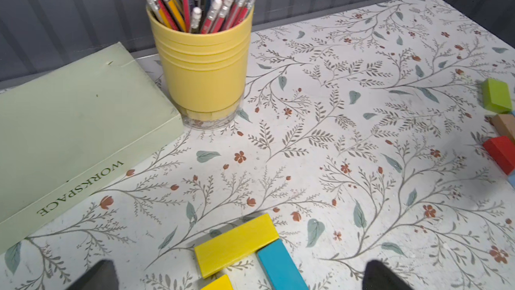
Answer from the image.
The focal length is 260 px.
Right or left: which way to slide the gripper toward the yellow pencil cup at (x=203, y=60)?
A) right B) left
B
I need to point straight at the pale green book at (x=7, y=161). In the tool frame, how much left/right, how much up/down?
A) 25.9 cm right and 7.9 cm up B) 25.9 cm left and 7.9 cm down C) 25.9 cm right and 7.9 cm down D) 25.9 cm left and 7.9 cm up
B
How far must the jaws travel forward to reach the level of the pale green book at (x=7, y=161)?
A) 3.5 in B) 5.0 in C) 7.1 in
C
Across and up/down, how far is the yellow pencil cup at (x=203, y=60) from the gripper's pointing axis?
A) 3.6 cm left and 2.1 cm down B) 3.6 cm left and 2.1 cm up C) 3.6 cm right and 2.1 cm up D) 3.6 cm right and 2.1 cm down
B
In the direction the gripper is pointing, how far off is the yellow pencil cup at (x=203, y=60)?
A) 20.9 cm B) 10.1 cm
A
